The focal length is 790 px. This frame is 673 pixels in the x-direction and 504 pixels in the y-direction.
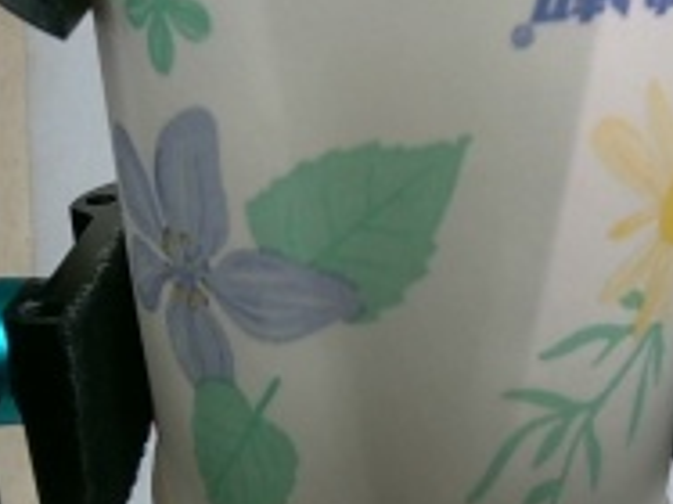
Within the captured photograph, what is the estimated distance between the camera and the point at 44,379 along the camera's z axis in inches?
3.04

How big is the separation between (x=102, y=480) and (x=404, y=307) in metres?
0.042

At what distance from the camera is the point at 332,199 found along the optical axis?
0.210 ft

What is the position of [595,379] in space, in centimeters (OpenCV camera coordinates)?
(2.5, 1.2, 7.5)

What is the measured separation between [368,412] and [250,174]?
0.024 meters

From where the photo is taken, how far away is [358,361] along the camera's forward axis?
0.070 m

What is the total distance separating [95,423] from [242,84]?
42 mm

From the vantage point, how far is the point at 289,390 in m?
0.072

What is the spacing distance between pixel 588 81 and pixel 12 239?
0.141 metres

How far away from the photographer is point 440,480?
74 millimetres

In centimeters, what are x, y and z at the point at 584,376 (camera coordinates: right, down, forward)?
(2.3, 1.2, 7.4)

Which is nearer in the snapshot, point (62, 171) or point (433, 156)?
point (433, 156)

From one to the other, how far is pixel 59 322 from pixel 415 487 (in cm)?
3.8

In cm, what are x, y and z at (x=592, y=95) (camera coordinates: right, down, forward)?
(2.0, -1.2, 6.2)

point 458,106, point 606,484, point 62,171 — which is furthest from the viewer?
point 62,171

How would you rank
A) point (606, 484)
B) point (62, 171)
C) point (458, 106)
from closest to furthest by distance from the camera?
point (458, 106)
point (606, 484)
point (62, 171)

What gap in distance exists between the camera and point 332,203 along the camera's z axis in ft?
0.210

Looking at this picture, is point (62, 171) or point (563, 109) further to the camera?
point (62, 171)

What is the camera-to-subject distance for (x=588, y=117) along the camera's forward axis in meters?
0.063

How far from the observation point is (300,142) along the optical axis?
2.46 inches

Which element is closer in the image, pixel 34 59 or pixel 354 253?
pixel 354 253

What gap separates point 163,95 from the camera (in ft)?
0.217

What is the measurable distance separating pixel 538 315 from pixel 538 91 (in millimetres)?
20
